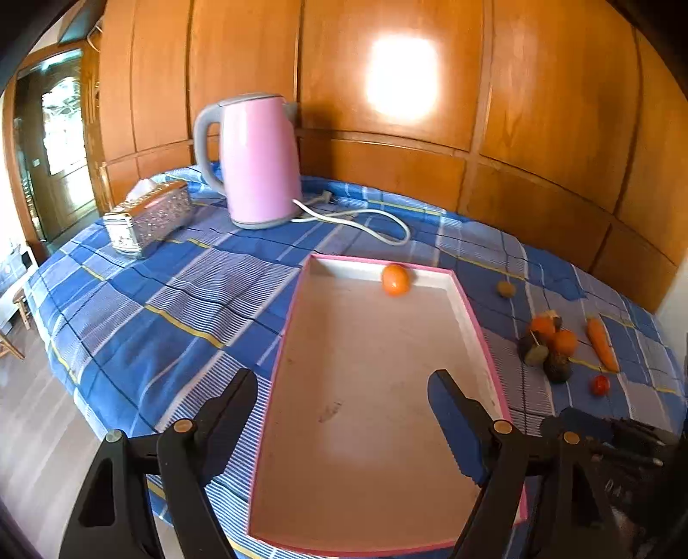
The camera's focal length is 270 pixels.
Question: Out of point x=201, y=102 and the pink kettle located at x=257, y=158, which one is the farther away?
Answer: Point x=201, y=102

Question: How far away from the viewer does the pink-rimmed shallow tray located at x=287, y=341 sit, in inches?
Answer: About 9.0 inches

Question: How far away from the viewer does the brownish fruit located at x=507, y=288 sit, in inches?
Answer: About 13.4 inches

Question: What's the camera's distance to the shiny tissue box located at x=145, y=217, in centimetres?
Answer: About 36.7 centimetres

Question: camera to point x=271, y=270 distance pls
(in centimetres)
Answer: About 35.5 centimetres

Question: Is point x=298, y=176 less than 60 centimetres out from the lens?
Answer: Yep

